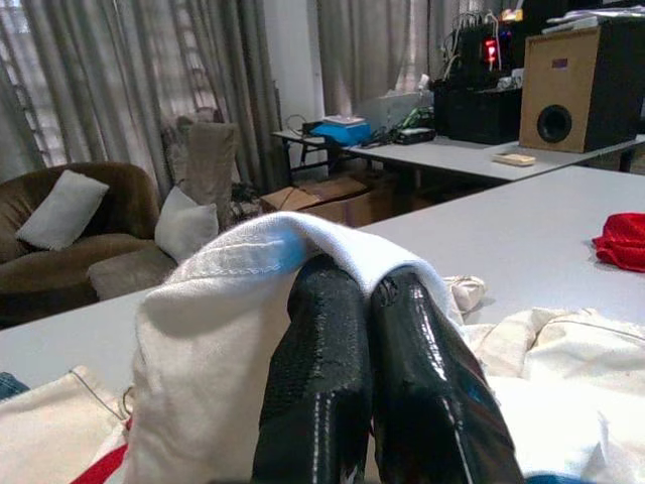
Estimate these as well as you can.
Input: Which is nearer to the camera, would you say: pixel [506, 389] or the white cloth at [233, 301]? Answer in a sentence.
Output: Of the two, pixel [506, 389] and the white cloth at [233, 301], the one nearest the camera is the white cloth at [233, 301].
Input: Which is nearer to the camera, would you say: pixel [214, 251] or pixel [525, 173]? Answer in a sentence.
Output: Of the two, pixel [214, 251] and pixel [525, 173], the one nearest the camera is pixel [214, 251].
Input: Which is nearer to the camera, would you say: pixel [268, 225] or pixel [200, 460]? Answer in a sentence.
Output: Of the two, pixel [268, 225] and pixel [200, 460], the one nearest the camera is pixel [268, 225].
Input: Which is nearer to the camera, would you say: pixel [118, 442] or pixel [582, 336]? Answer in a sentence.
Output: Of the two, pixel [118, 442] and pixel [582, 336], the one nearest the camera is pixel [118, 442].
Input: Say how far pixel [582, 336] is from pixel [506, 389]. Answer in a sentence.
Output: In the real scene, pixel [582, 336] and pixel [506, 389] are separated by 0.166 m, point to point.
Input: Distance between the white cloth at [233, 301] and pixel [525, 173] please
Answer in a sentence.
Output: The real-world distance between the white cloth at [233, 301] and pixel [525, 173] is approximately 1.152 m.
